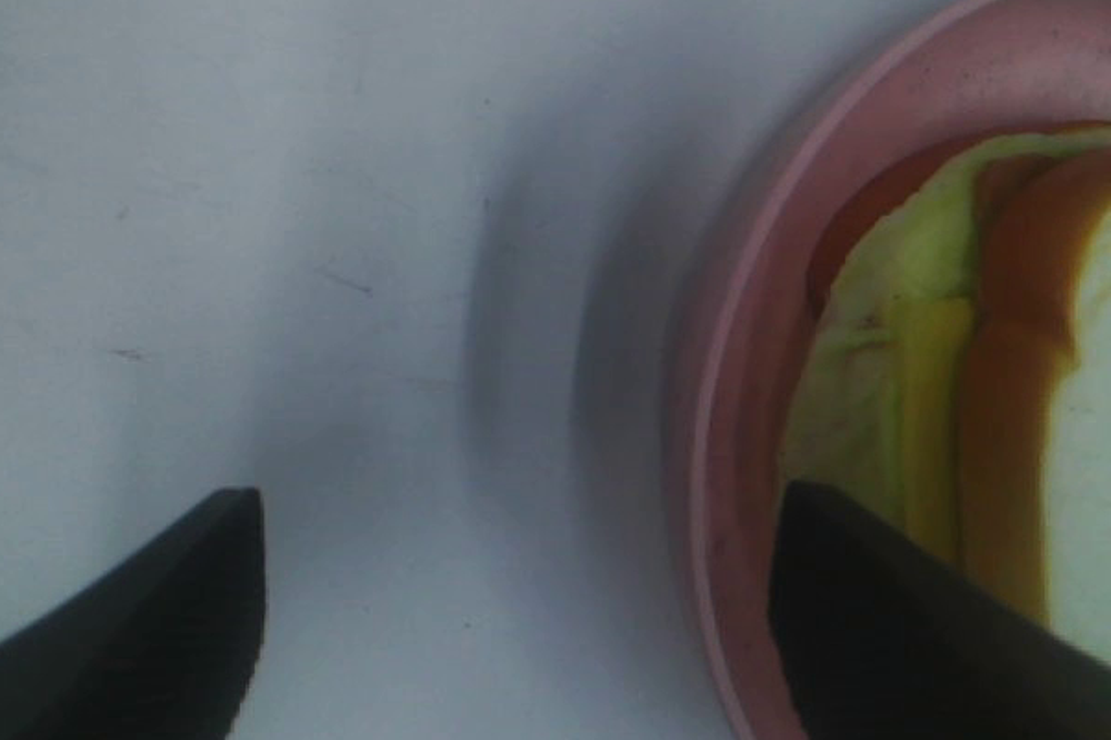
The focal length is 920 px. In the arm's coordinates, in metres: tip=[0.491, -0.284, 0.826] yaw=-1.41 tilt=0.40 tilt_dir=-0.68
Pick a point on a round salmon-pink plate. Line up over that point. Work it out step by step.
Round salmon-pink plate: pixel (1014, 58)
Spot straight below the gripper: (410, 432)
Error right in the image: about 0.129 m
Error up in the image: about 0.079 m
Image right, in the arm's axes = (cos(yaw), sin(yaw)) = (cos(-1.41), sin(-1.41)) = (0.160, -0.987)
Image up, in the arm's axes = (-sin(yaw), cos(yaw)) = (0.987, 0.160)
Move = error right * image right + error up * image up = 0.129 * (0.160, -0.987) + 0.079 * (0.987, 0.160) = (0.099, -0.115) m
Goal = tip + move = (0.491, -0.284) + (0.099, -0.115) = (0.590, -0.399) m
Distance to move = sqrt(0.099^2 + (-0.115)^2) = 0.152 m
Lined up already (within 0.02 m)? 0.152 >= 0.02, so no
